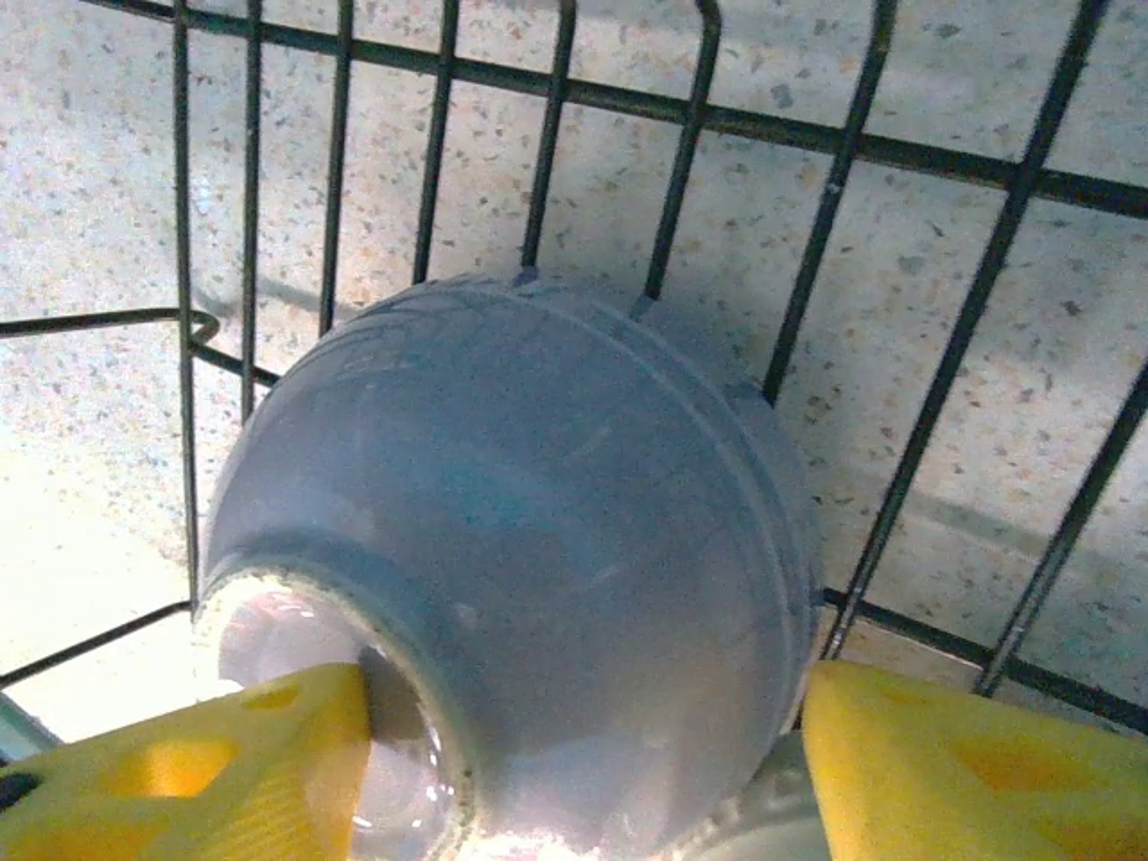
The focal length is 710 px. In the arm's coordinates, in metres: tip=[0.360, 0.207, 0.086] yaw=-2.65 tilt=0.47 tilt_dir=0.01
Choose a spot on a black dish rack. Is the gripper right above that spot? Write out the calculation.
Black dish rack: at (1026, 180)
Spot straight below the gripper: (587, 698)
Gap right in the picture: about 0.048 m
Gap up in the picture: about 0.067 m
Picture right, in the arm's axes = (cos(yaw), sin(yaw)) = (cos(-2.65), sin(-2.65)) = (-0.882, -0.472)
Picture up, in the arm's axes = (-sin(yaw), cos(yaw)) = (0.472, -0.882)
Move = gap right * picture right + gap up * picture up = 0.048 * (-0.882, -0.472) + 0.067 * (0.472, -0.882) = (-0.011, -0.082) m
New position = tip + move = (0.360, 0.207) + (-0.011, -0.082) = (0.349, 0.125) m
Length of the move = sqrt((-0.011)^2 + (-0.082)^2) = 0.083 m
Lined up (within 0.02 m)? 0.083 >= 0.02, so no
